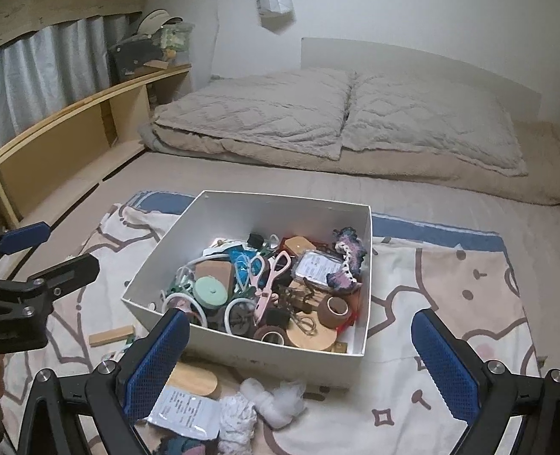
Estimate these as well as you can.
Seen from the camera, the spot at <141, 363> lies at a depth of 0.070m.
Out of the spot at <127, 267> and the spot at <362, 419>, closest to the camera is the spot at <362, 419>.
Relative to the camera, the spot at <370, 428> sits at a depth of 0.237m.
